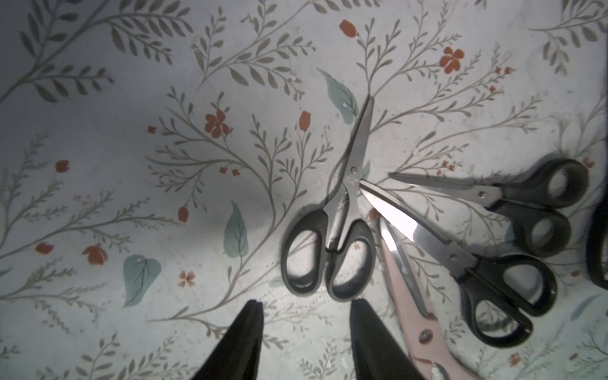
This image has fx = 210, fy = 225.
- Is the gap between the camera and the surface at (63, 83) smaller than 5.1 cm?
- nope
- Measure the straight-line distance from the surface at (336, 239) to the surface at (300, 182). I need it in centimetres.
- 4.1 cm
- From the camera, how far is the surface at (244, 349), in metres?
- 0.069 m
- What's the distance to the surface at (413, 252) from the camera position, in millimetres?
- 144 mm
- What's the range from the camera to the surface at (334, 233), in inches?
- 5.2 in
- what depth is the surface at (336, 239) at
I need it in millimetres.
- 133 mm
